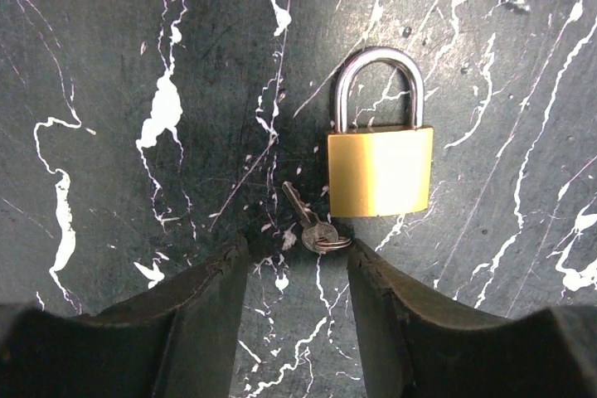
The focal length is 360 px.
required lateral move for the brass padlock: Right
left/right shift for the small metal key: Right by 0.011 m
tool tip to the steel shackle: 0.080 m
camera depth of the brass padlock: 0.123 m
